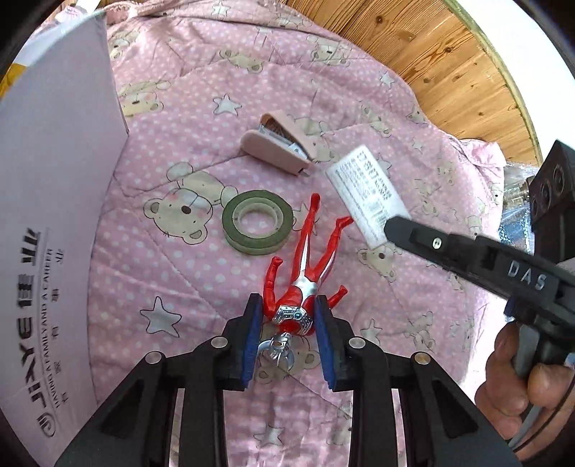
**Question:** Give me the range from the camera to pixel 297,120.
**Answer:** About 195 millimeters from the camera.

**Question:** Judging from the image, how far is pixel 297,120 from pixel 357,95?
**Answer:** It's about 121 millimeters.

**Question:** Depth estimate for pixel 474,294, please.
**Answer:** 277 millimeters, roughly.

**Question:** Taking pixel 134,234 as the reference, how far behind it is pixel 357,95 in depth?
**Answer:** 111 millimeters behind.

**Question:** Compare pixel 330,143 with pixel 164,308: which one is closer to the camera?
**Answer:** pixel 164,308

**Question:** How far does the camera sit from pixel 332,147?
**Answer:** 205 millimeters or so.

